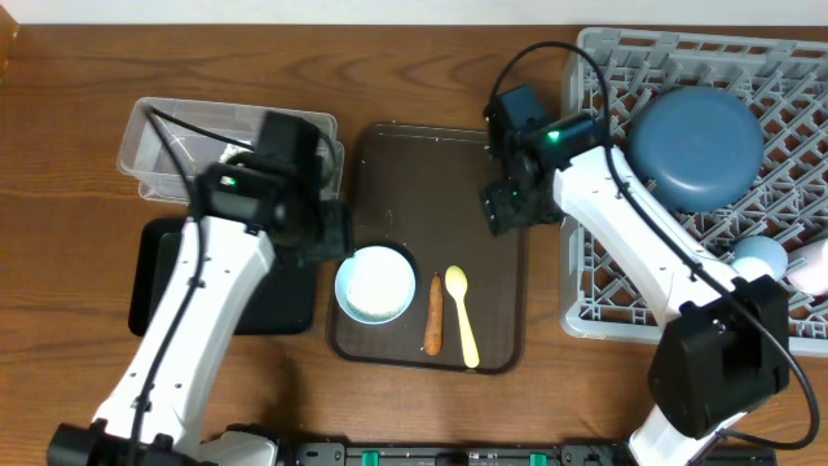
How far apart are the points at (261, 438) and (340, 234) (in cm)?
25.5
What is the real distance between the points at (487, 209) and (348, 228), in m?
0.189
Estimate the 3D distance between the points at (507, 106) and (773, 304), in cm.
32.4
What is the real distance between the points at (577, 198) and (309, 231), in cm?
27.7
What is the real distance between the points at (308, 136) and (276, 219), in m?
0.119
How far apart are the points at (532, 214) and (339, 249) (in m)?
0.238
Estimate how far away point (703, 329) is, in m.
0.433
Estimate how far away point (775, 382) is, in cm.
47.2
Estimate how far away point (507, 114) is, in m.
0.645
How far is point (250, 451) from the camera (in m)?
0.629
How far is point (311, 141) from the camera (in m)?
0.593
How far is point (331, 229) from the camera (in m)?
0.669
